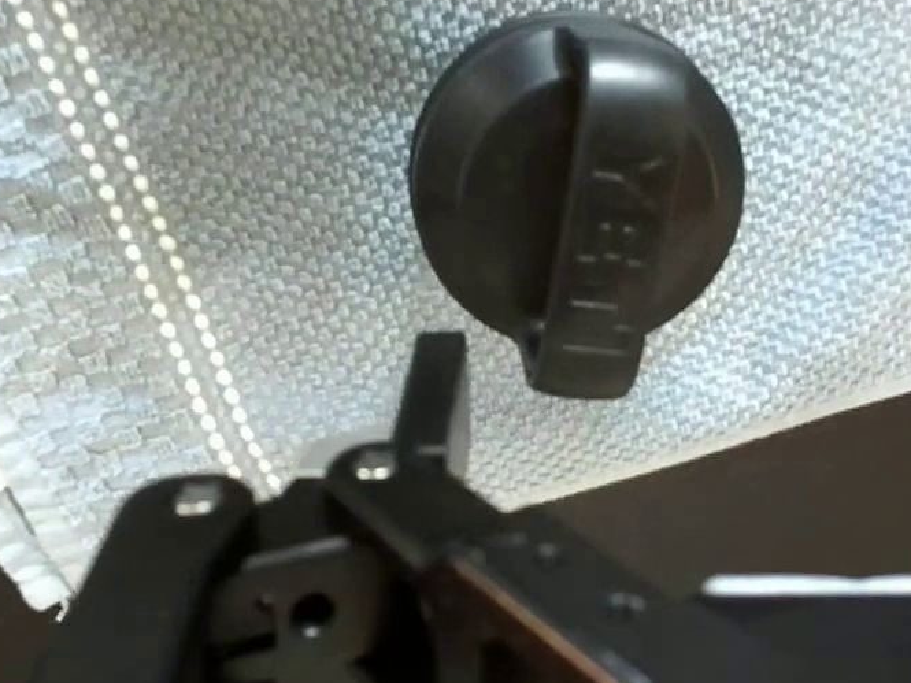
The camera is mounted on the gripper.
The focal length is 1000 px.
| depth to the lid | 20.5 centimeters. |
| breadth of the lid | 7.4 centimeters. |
